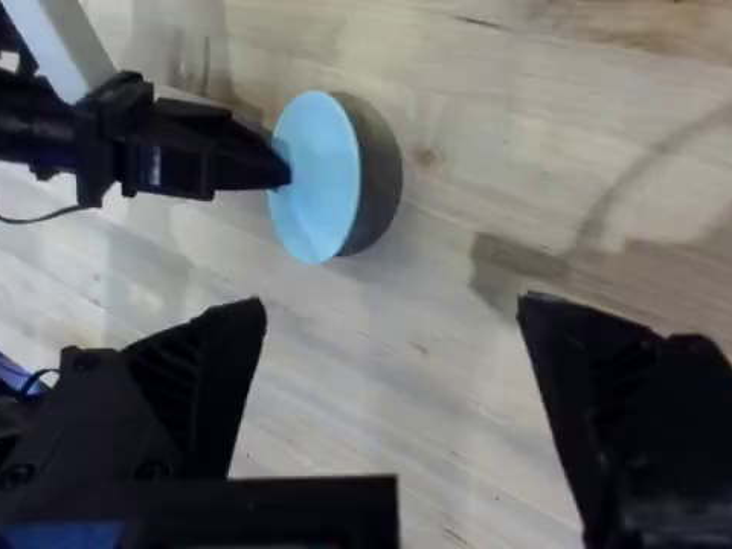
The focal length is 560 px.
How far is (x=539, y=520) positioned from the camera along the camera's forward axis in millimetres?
364

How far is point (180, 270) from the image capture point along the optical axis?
49.7 centimetres

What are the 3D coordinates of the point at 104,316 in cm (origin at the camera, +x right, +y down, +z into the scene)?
(-26.0, 4.2, 56.7)

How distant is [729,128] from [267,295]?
0.328 metres

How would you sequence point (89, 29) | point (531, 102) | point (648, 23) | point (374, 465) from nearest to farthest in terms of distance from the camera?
point (648, 23), point (531, 102), point (89, 29), point (374, 465)

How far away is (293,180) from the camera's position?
397 millimetres

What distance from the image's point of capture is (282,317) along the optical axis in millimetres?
446

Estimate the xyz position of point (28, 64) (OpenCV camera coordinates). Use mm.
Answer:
(-211, -131, 354)

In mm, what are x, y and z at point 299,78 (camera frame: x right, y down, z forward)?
(-47, -139, 396)

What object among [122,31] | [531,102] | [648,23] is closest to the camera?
[648,23]

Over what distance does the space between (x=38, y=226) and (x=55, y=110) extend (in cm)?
29.4

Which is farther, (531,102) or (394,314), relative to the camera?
(394,314)

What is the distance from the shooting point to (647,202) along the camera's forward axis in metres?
0.296

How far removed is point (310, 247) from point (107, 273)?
0.266m

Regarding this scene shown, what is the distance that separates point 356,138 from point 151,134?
0.405 ft

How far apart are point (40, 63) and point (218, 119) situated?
0.371 ft

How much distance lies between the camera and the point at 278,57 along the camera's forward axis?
0.402 m

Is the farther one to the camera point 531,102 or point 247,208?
point 247,208

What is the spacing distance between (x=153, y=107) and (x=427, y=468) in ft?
1.041

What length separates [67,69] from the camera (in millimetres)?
331

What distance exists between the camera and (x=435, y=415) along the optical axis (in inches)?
15.34

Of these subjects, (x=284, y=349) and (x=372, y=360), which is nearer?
(x=372, y=360)

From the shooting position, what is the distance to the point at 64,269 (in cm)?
58.6
